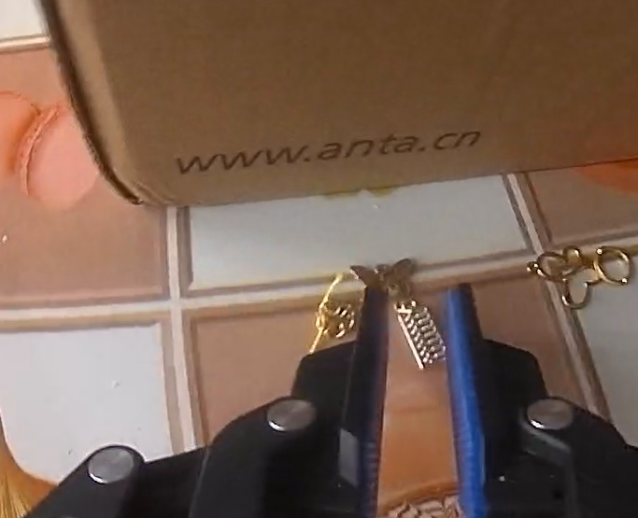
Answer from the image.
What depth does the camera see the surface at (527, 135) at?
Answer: About 141 mm.
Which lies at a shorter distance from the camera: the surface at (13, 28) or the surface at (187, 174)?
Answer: The surface at (187, 174).
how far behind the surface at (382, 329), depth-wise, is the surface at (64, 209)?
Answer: Something like 31 mm.
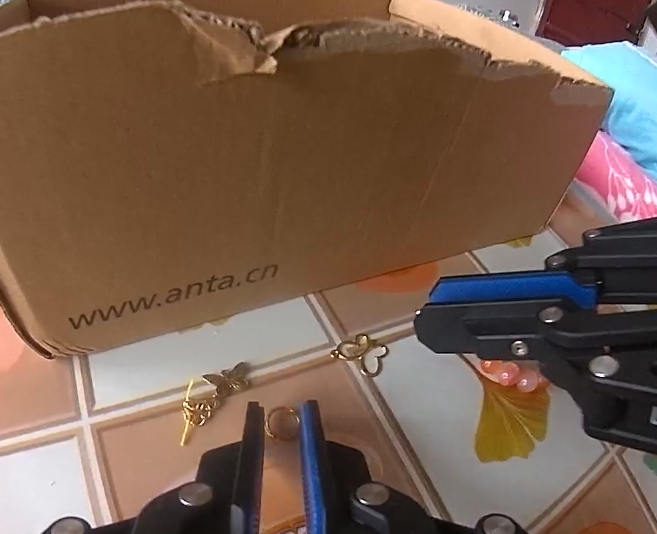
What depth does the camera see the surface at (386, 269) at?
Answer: About 185 mm.
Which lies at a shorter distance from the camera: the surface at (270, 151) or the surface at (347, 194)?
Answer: The surface at (270, 151).
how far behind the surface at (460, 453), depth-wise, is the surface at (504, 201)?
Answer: Something like 61 mm.
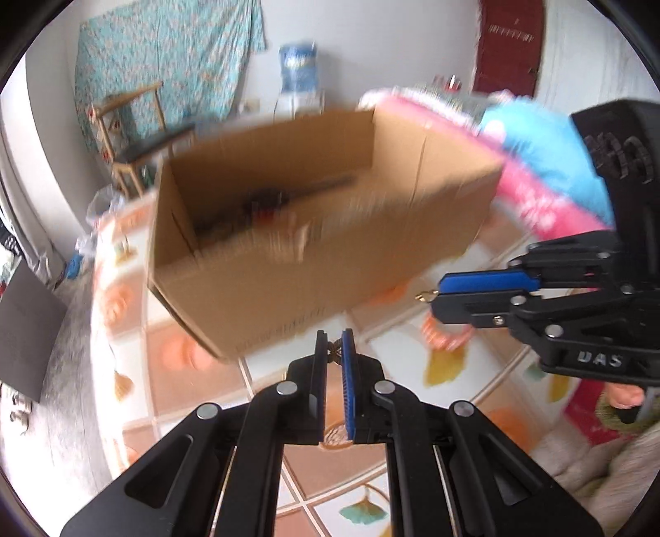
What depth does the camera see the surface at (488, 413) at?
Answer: About 157 mm.
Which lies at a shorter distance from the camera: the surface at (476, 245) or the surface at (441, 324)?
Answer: The surface at (441, 324).
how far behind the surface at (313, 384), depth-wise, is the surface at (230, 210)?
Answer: Something like 220 mm.
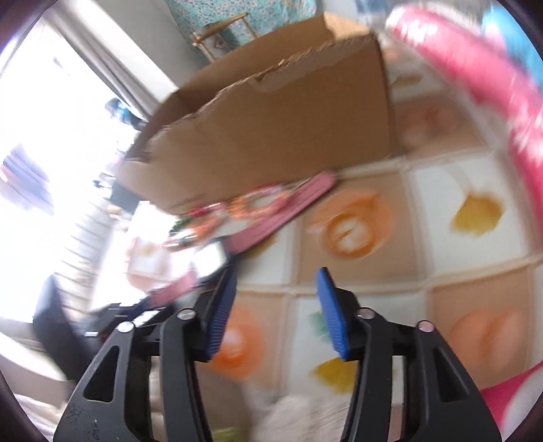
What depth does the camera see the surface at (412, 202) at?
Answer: About 149 mm.
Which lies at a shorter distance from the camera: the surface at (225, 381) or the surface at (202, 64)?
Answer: The surface at (225, 381).
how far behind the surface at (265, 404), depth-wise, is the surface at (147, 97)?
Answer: Something like 960 mm.
